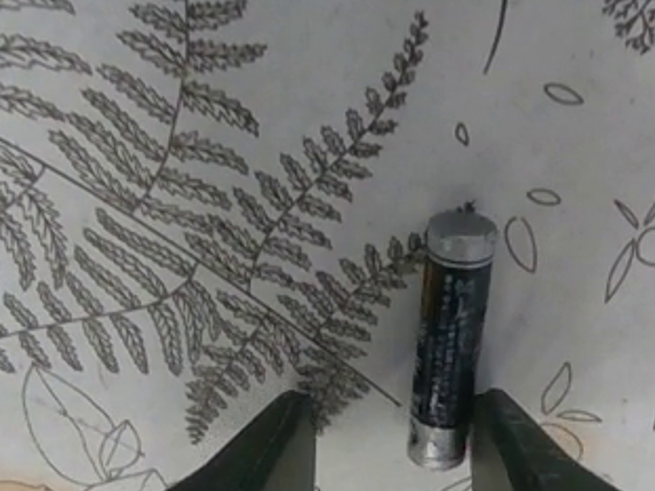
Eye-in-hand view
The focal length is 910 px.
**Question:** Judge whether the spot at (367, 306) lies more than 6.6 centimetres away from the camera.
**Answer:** Yes

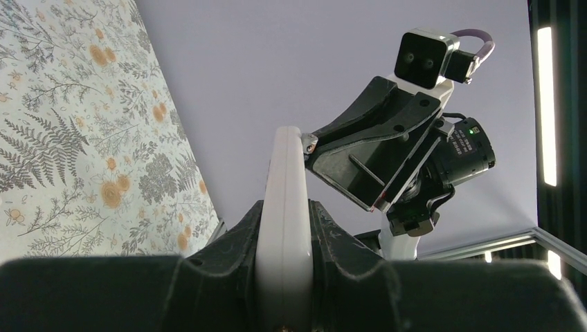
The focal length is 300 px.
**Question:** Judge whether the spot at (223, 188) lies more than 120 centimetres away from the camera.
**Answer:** No

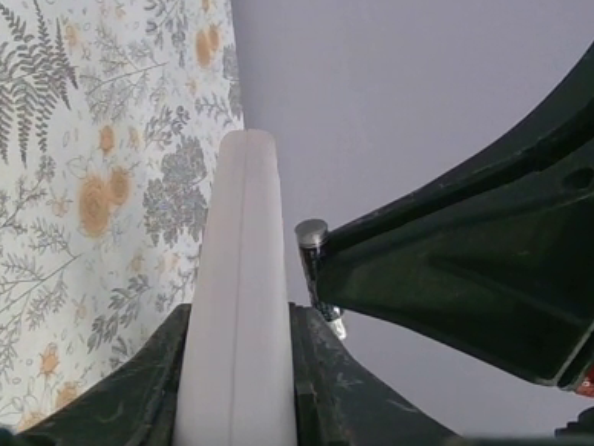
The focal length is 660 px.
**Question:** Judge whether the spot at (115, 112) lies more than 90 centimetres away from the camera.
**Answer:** No

